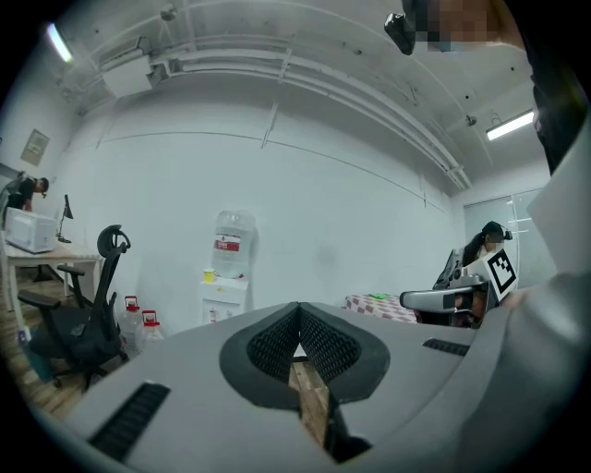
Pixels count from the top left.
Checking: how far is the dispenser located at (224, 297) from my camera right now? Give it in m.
0.764 m
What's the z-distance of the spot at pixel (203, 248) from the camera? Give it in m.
1.022 m
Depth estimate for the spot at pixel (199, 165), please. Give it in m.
1.055 m
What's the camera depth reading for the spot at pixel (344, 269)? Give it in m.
1.287 m
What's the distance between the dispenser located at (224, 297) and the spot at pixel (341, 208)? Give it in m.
1.243 m
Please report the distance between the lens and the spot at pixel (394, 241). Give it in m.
1.486 m
